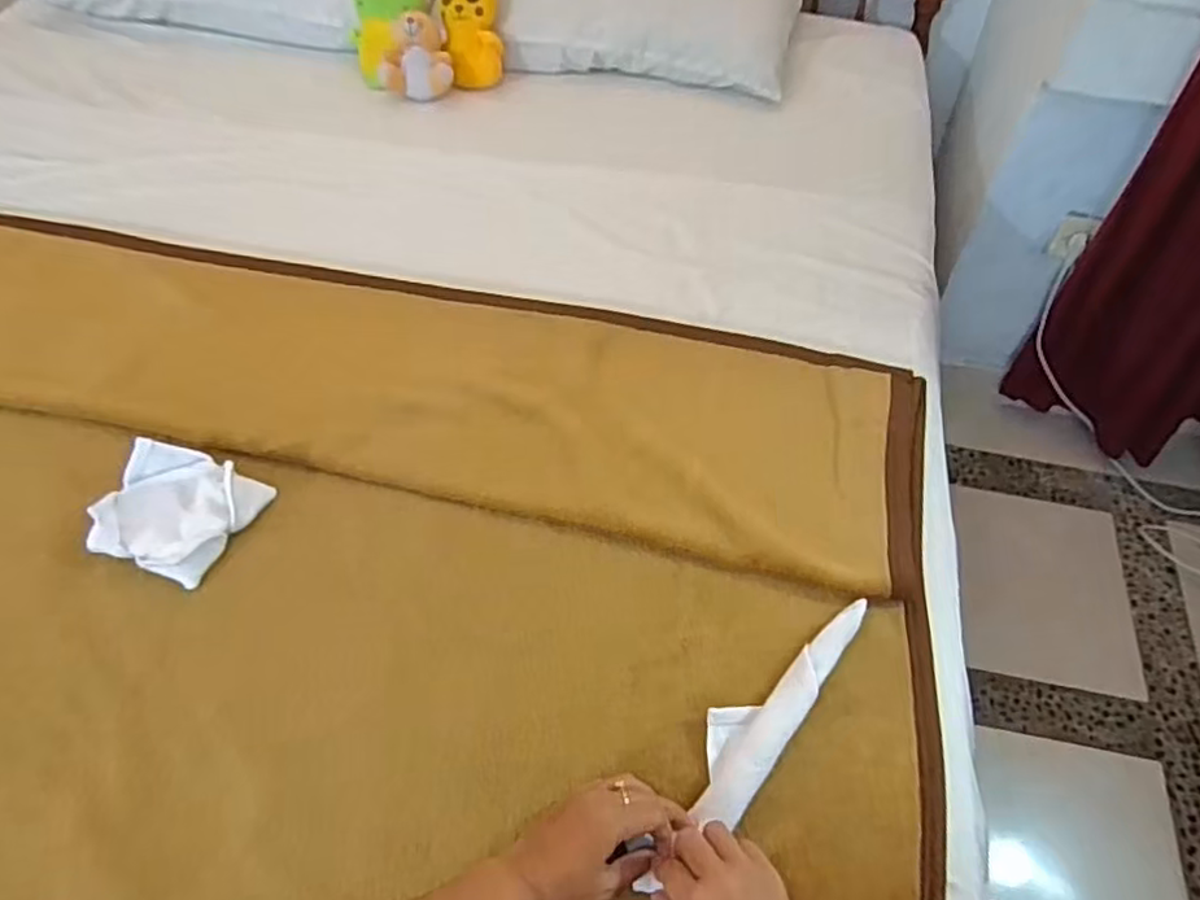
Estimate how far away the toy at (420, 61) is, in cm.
121.3
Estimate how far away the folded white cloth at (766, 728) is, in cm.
64.8
